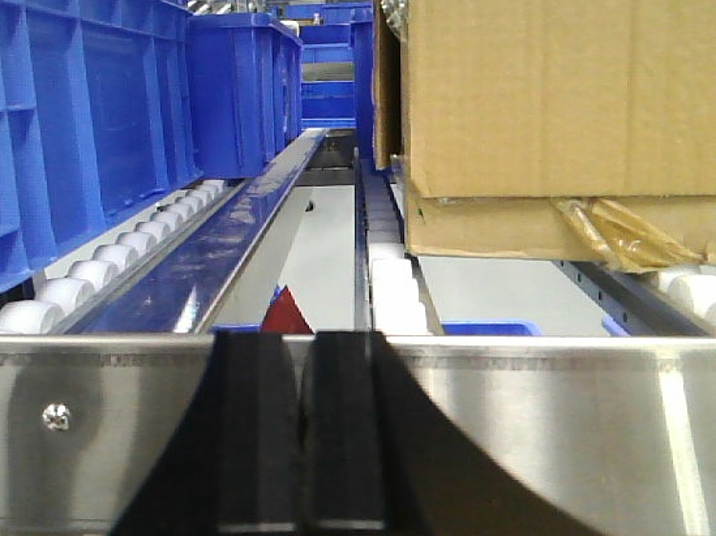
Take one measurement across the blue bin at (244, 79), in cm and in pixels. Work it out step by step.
True size ~ 17.0 cm
Endpoints: (244, 13), (244, 176)
Size in pixels = 176 - 13 = 163 px
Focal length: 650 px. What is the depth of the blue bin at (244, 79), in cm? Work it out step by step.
Depth = focal length * true size / size in pixels = 650 * 17.0 / 163 = 67.8 cm
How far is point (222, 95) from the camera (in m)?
0.677
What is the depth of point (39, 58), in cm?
33.6
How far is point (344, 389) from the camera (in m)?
0.094
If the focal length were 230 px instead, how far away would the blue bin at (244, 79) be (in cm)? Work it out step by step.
Depth = focal length * true size / size in pixels = 230 * 17.0 / 163 = 24.0 cm
